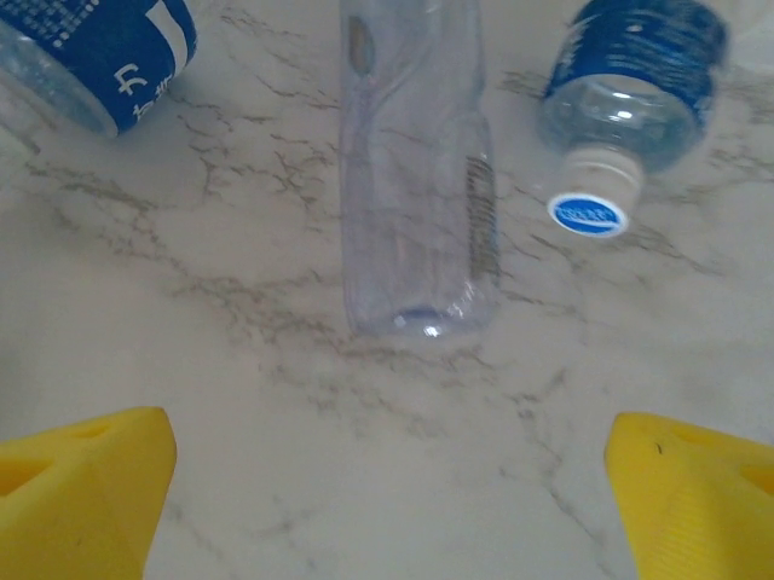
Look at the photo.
How much should the hand move in the plane normal to the approach direction to point right at the bottle at x=633, y=85, in mm? Answer in a sentence.
Answer: Depth aside, aligning with the bottle at x=633, y=85 needs a move of 87 millimetres to the right and 53 millimetres up.
tcp to the bottle at x=633, y=85 along the approach axis, how far
Give it in mm. Answer in a sentence.
Answer: Depth-wise, along the approach, the bottle at x=633, y=85 lies in front of the fingers by 117 millimetres.
